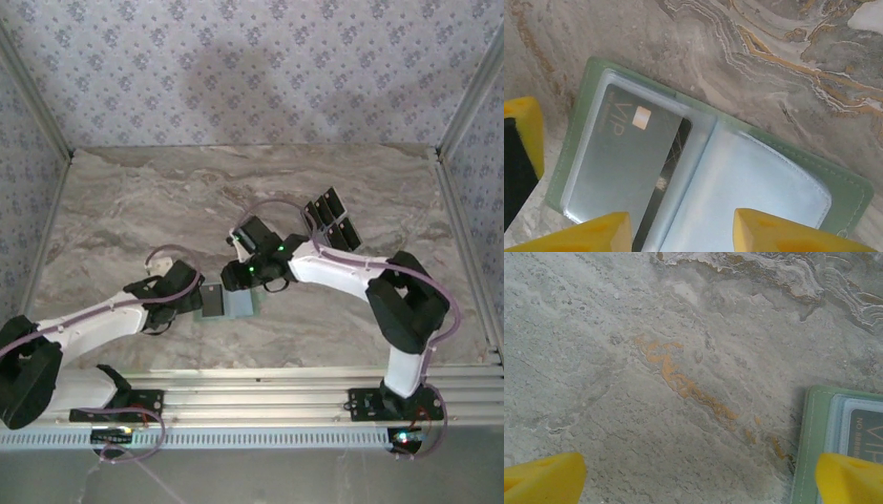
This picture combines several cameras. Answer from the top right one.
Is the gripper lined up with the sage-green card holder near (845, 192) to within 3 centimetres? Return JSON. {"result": false}
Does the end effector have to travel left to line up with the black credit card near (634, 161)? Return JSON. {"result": true}
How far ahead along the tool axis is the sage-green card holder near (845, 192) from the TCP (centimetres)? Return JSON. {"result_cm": 3.5}
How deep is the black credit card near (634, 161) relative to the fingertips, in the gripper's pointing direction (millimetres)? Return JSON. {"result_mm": 66}
